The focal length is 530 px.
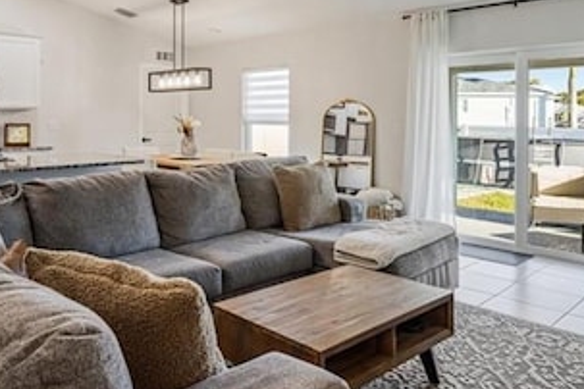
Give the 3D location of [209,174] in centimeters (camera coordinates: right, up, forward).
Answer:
(-61, 16, 375)

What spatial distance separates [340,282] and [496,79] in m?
3.44

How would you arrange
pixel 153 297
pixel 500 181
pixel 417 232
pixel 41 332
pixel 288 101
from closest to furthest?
pixel 41 332
pixel 153 297
pixel 417 232
pixel 500 181
pixel 288 101

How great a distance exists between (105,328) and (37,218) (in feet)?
7.08

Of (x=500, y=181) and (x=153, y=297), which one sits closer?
(x=153, y=297)

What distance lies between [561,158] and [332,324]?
147 inches

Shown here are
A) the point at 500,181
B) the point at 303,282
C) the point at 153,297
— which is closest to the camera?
the point at 153,297

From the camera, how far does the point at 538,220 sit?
5389 millimetres

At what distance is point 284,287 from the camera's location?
276 cm

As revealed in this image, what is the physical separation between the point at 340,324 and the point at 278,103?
503cm

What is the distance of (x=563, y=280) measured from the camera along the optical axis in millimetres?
4660

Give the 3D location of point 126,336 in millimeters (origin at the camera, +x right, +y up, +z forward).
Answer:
(-376, -309, 1190)

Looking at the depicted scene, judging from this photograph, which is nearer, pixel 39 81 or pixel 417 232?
pixel 417 232

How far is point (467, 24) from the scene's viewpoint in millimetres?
5354

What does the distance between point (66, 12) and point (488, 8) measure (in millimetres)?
4937

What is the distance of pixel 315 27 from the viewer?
253 inches

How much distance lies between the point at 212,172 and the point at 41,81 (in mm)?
3685

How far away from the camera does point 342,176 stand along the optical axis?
5998 millimetres

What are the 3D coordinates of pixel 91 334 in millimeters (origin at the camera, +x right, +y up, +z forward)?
(-338, -229, 882)

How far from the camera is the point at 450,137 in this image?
221 inches

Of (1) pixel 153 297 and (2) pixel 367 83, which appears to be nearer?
(1) pixel 153 297

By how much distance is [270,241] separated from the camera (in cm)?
356

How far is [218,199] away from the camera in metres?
3.68
